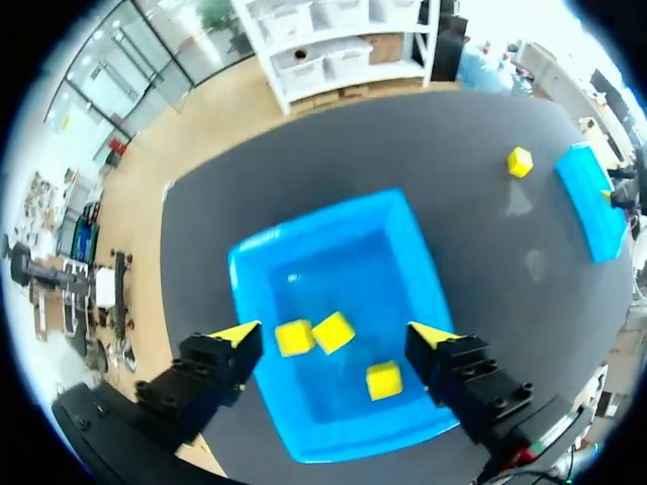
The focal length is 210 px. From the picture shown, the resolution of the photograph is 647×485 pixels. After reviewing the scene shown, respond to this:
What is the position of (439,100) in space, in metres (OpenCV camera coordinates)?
(0.196, -0.271, 0.289)

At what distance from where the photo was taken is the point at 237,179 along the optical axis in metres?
0.297

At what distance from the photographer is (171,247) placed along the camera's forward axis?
288mm

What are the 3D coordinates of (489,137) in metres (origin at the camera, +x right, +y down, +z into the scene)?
(0.270, -0.188, 0.257)

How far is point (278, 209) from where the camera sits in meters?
0.272

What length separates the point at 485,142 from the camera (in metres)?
0.256

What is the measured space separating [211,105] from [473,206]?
2.439m

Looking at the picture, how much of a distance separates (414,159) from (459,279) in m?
0.170

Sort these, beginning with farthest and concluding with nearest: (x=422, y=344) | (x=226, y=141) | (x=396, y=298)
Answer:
(x=226, y=141) > (x=396, y=298) > (x=422, y=344)

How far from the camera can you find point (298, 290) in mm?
239

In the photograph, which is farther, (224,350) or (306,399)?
(306,399)

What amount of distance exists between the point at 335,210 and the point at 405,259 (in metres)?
0.084

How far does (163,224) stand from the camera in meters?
0.302

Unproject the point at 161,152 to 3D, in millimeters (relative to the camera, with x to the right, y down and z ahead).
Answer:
(-1848, -1019, 1552)

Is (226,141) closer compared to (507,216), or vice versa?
(507,216)

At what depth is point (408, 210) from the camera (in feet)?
0.574

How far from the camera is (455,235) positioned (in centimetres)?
23.0

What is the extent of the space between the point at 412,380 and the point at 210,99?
8.869 feet

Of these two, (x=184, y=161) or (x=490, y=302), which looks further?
(x=184, y=161)

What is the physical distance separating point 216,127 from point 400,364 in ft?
6.650

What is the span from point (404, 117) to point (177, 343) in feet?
1.692

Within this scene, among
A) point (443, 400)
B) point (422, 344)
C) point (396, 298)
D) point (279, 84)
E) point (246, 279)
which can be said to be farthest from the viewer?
point (279, 84)

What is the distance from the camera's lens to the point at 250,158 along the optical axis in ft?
0.996
